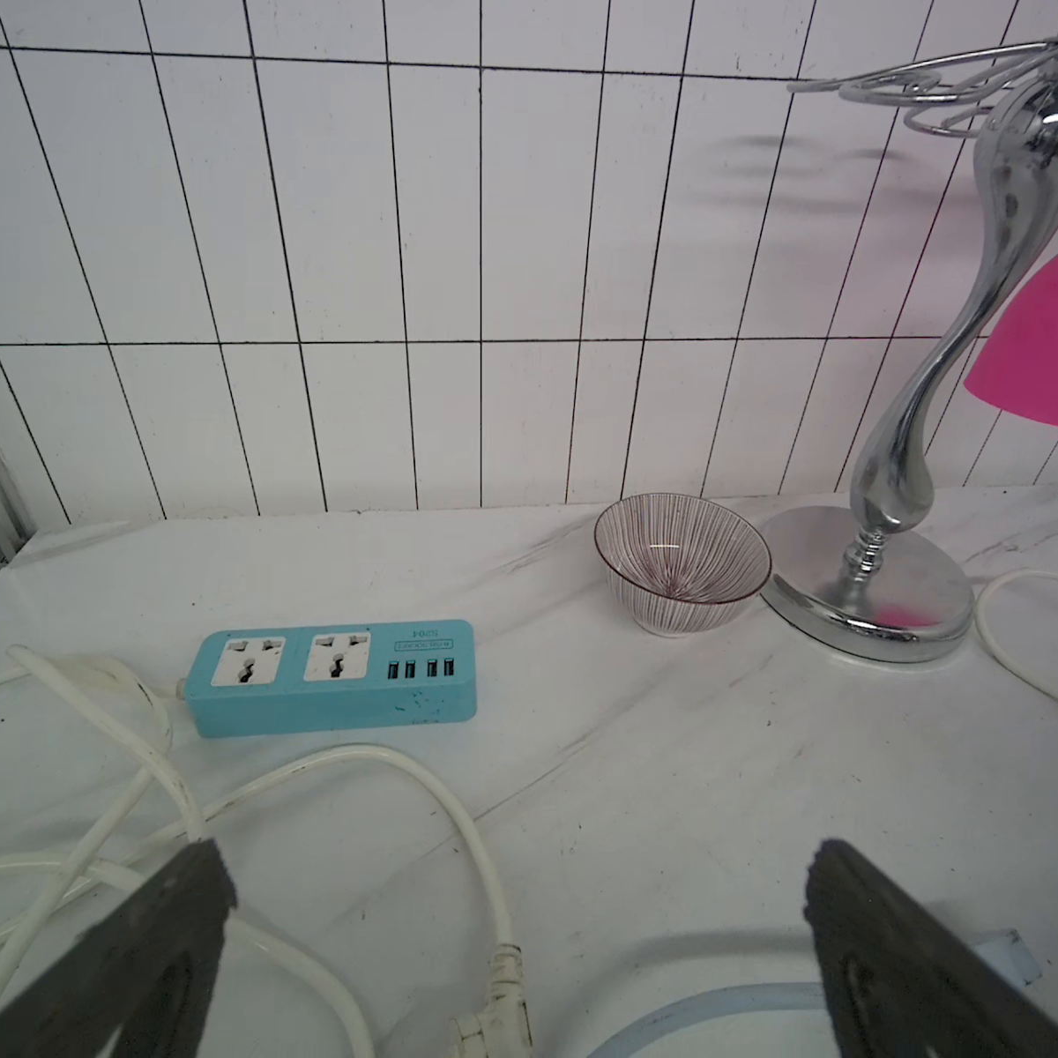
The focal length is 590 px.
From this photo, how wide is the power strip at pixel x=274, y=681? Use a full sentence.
The real-world width of the power strip at pixel x=274, y=681 is close to 5.5 centimeters.
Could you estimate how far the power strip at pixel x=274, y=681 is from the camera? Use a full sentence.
From where the picture was taken, the power strip at pixel x=274, y=681 is about 31.8 centimeters away.
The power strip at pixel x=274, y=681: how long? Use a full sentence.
The actual length of the power strip at pixel x=274, y=681 is close to 15.5 centimeters.
